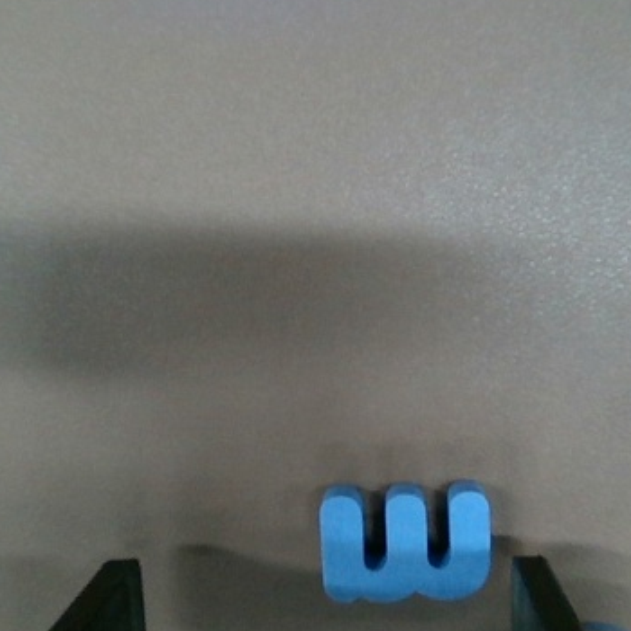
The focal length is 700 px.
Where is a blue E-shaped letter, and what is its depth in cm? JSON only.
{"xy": [408, 543], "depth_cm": 14.8}
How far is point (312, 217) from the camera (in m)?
0.15
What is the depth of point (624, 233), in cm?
14.8
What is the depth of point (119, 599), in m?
0.14
